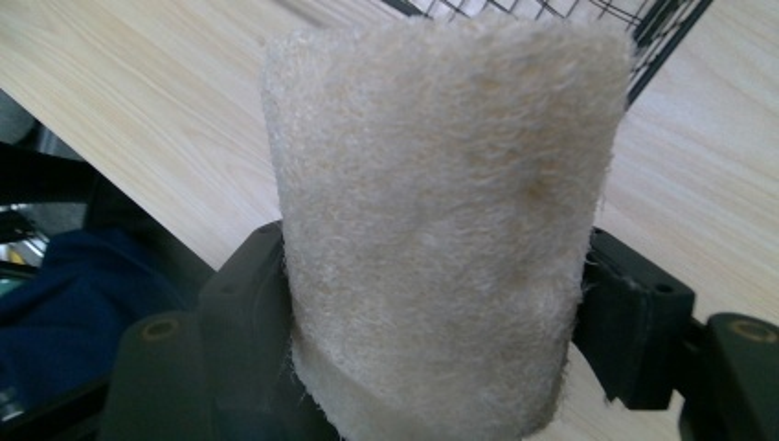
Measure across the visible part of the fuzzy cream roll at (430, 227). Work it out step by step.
True span ≈ 5.2 cm
Edge pixels: (283, 227), (590, 227)
Span in the image = 590 − 283 = 307 px
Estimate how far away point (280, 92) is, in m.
0.06
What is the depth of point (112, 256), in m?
0.37
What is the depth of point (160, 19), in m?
0.27
